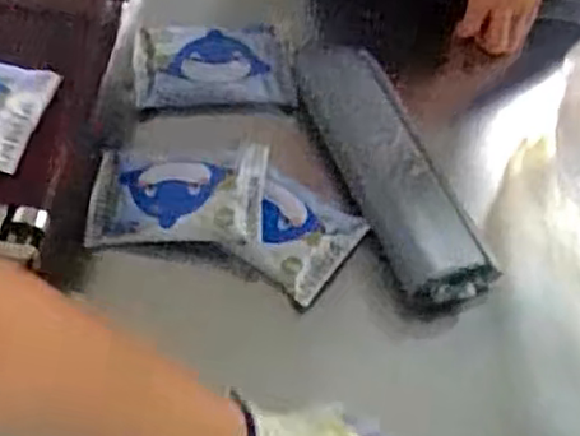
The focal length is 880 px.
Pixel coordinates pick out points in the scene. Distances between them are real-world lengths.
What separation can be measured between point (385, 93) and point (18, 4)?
306 mm

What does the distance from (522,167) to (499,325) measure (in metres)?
0.172

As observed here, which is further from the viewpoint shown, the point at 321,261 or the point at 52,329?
the point at 321,261

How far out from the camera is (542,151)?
0.827 m

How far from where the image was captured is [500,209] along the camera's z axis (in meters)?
0.834

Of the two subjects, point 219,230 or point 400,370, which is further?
point 400,370

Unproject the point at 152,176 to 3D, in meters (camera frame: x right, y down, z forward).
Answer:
(-0.108, -0.032, 0.689)

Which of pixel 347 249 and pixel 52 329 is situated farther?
pixel 347 249

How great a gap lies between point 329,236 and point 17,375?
342 millimetres

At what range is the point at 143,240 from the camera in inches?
26.61

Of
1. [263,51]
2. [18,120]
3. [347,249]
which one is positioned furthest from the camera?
[263,51]

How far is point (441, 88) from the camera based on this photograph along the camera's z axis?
0.862 metres

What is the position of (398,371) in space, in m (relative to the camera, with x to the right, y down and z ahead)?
(0.116, 0.165, 0.951)

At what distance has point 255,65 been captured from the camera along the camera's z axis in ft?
2.502

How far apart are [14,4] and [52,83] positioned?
0.326ft

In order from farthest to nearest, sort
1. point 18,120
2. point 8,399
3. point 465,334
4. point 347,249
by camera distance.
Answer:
1. point 465,334
2. point 347,249
3. point 18,120
4. point 8,399

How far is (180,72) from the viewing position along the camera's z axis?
75.6cm

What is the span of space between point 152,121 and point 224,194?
123 millimetres

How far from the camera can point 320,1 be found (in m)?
0.876

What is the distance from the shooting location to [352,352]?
961 mm

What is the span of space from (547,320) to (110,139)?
0.433 metres

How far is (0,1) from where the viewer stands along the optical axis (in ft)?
2.298

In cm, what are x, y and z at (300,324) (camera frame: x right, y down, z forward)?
(1.1, 11.6, 96.2)
